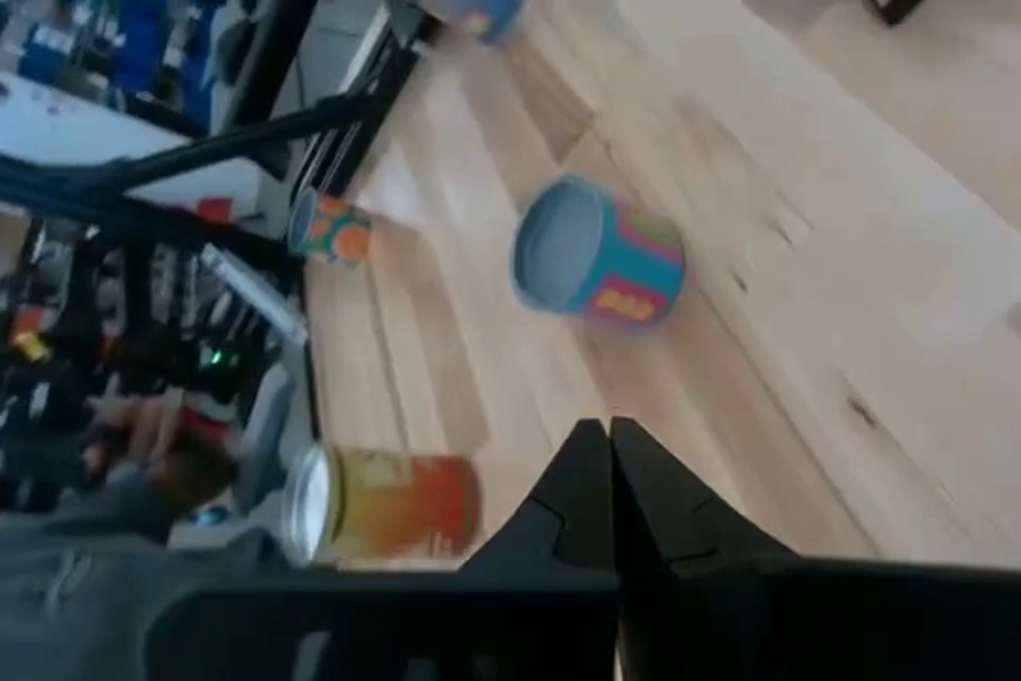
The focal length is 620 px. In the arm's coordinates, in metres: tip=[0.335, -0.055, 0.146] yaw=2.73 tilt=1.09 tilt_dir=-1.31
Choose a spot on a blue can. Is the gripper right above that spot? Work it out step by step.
Blue can: at (596, 250)
Going straight down, the gripper lands at: (925, 522)
Error right in the image ≈ -0.084 m
Error up in the image ≈ 0.118 m
Image right, in the arm's axes = (cos(yaw), sin(yaw)) = (cos(2.73), sin(2.73)) = (-0.916, 0.400)
Image up, in the arm's axes = (-sin(yaw), cos(yaw)) = (-0.400, -0.916)
Move = error right × image right + error up × image up = -0.084 × (-0.916, 0.400) + 0.118 × (-0.400, -0.916) = (0.030, -0.142) m
Target = tip + move = (0.335, -0.055) + (0.030, -0.142) = (0.365, -0.197) m
Length of the move = √(0.030² + (-0.142)²) = 0.145 m
Lined up (within 0.02 m)? 0.145 ≥ 0.02, so no
